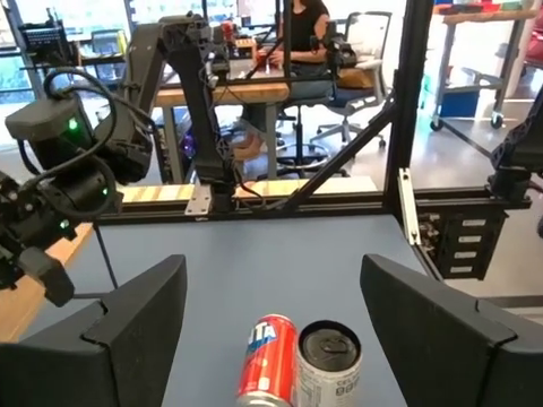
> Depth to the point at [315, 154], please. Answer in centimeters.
259.5 centimeters
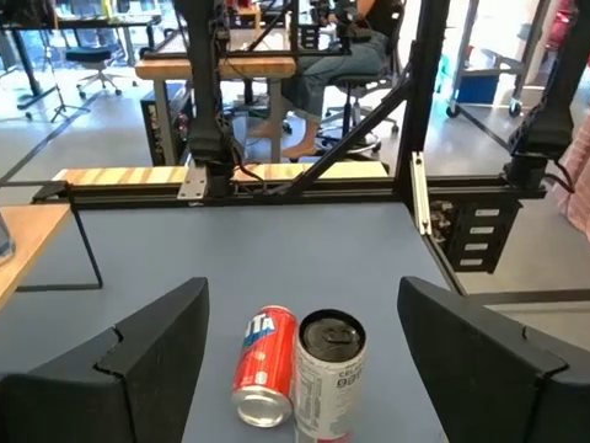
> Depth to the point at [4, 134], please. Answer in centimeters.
283.3 centimeters
